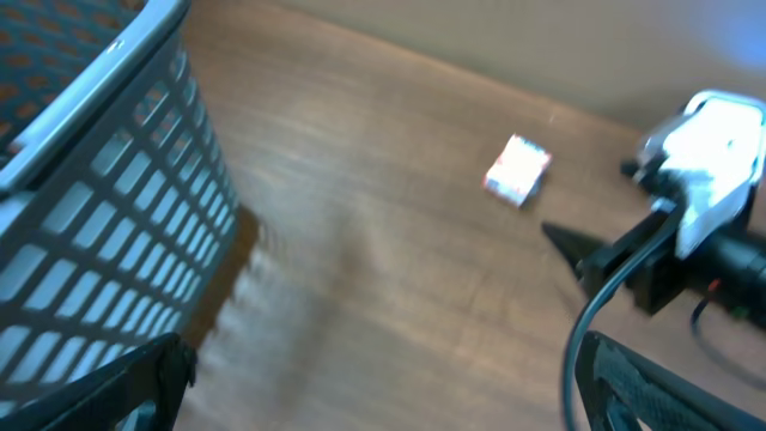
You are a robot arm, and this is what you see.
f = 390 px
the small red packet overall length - 7.8 centimetres
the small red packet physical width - 5.5 centimetres
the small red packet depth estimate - 45.1 centimetres
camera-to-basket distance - 22.3 centimetres
